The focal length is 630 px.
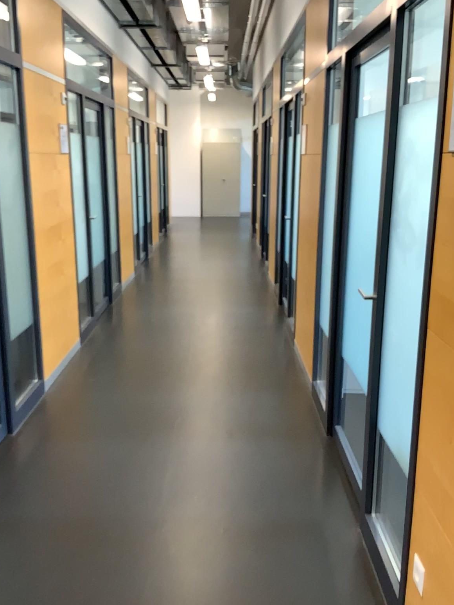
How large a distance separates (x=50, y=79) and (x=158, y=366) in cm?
216

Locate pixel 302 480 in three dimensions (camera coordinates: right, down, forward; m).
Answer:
(0.37, 0.88, 3.10)

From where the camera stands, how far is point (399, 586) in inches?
82.4

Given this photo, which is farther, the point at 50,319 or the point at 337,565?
the point at 50,319

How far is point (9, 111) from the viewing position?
10.9ft

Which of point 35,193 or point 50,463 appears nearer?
point 50,463

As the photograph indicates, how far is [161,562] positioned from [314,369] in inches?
78.5

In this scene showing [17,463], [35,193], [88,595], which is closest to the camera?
[88,595]

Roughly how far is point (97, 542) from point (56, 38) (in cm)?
324

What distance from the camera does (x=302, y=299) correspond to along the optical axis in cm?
446

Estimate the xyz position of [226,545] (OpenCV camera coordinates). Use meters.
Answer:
(0.00, 1.00, 2.57)

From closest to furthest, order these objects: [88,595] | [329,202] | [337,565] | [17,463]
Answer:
[88,595] < [337,565] < [17,463] < [329,202]

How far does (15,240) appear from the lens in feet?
11.7

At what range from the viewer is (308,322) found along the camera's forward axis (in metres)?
4.30

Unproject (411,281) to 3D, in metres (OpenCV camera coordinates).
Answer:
(0.61, -0.07, 2.09)

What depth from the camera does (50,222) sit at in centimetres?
434

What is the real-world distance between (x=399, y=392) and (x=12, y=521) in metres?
1.75

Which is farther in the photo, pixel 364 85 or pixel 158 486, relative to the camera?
pixel 364 85

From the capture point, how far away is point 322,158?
12.7 ft

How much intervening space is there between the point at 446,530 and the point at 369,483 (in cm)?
89

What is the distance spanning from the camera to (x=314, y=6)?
12.7ft

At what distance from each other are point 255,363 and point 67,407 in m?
1.51

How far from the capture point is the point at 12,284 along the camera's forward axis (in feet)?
11.5
